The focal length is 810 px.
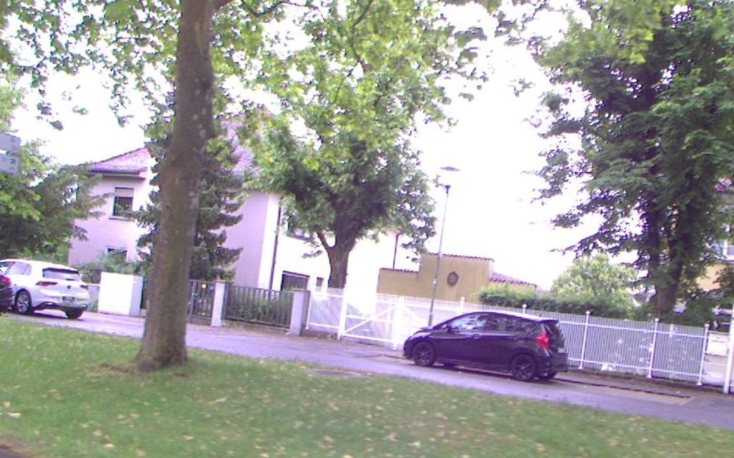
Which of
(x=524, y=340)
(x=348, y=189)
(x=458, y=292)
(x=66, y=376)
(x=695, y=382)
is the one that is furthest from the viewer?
(x=458, y=292)

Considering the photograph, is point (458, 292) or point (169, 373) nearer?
point (169, 373)

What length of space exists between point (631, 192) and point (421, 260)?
33.7ft

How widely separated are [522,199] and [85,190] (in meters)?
23.2

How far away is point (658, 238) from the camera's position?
23.2 m

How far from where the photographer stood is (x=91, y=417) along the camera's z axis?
27.3 ft

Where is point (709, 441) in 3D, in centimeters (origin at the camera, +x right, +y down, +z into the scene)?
(417, 246, 930)

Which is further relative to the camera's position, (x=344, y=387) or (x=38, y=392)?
(x=344, y=387)

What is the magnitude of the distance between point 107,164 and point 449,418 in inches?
1495

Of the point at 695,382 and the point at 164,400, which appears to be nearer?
the point at 164,400

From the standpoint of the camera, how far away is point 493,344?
1846 centimetres

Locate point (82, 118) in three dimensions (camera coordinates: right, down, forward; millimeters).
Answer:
(-6114, -2239, 18582)

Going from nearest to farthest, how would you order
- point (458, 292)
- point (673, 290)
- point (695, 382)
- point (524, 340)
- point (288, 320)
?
point (524, 340), point (695, 382), point (673, 290), point (288, 320), point (458, 292)

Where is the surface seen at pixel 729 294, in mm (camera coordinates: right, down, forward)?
(11248, 1902, 24235)

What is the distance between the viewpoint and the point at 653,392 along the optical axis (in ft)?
59.6

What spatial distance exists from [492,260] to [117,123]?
15.4 m

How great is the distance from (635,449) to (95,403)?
236 inches

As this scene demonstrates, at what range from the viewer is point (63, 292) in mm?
22908

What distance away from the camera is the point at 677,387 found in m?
20.8

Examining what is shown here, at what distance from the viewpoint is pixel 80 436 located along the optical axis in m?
7.65

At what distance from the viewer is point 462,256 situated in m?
30.3

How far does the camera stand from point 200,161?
37.6 feet

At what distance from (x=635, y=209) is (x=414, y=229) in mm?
6823
